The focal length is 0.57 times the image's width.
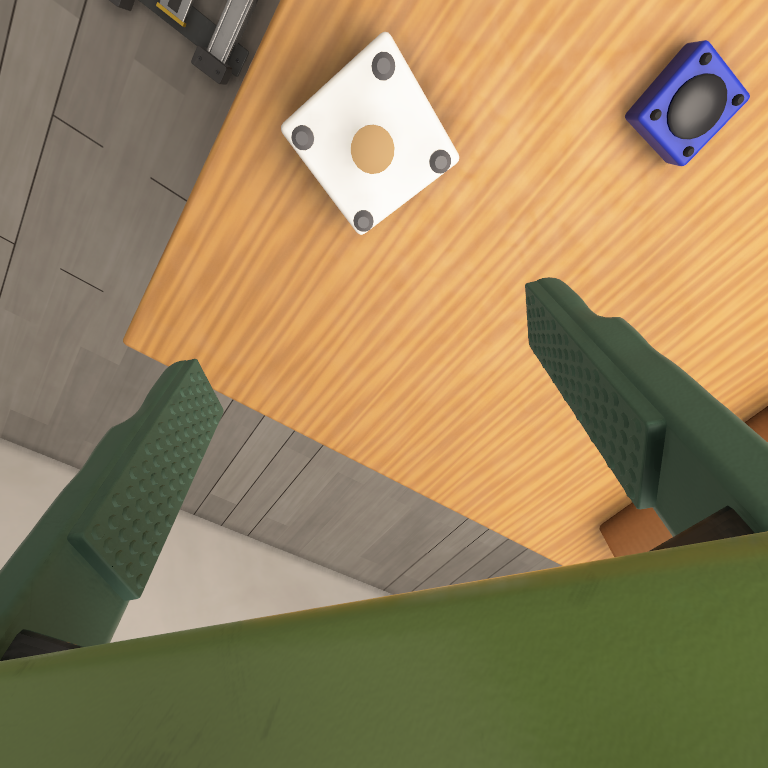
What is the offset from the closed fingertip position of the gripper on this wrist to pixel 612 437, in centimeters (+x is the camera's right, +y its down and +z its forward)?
(5.3, 2.1, -5.5)

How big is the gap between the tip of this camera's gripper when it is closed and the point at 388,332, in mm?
469

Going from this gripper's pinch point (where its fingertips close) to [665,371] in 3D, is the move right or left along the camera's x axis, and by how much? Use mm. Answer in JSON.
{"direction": "right", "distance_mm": 60}

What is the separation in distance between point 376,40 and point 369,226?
0.14 meters

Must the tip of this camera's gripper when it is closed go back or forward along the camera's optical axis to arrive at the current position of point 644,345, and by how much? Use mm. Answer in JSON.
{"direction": "back", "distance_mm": 51}

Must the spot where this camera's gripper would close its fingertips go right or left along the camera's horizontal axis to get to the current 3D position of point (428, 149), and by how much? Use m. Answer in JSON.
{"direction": "right", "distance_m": 0.047}

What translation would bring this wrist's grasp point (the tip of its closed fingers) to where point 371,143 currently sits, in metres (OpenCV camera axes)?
(-0.004, -0.183, 0.218)

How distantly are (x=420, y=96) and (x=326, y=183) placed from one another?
110mm

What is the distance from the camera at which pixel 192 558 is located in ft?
5.62

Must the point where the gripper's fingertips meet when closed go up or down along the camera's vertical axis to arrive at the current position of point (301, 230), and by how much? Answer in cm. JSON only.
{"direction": "up", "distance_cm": 17.1}

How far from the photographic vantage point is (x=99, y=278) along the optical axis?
130.7 cm

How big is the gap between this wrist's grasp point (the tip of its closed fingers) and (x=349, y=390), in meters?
0.52

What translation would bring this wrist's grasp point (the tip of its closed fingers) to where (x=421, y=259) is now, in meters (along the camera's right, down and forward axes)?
(0.053, -0.143, 0.412)

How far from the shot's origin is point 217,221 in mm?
526

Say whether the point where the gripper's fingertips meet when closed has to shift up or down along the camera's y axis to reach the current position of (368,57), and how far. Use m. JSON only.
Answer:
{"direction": "up", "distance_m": 0.260}

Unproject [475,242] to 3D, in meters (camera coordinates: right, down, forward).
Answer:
(0.111, -0.172, 0.549)

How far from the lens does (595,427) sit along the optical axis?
0.329 ft

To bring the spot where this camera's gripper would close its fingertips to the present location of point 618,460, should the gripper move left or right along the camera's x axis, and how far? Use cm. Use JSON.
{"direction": "right", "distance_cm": 5.4}

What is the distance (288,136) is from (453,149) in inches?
5.89

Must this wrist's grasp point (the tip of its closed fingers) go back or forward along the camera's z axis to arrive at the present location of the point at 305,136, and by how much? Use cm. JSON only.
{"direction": "forward", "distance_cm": 21.1}
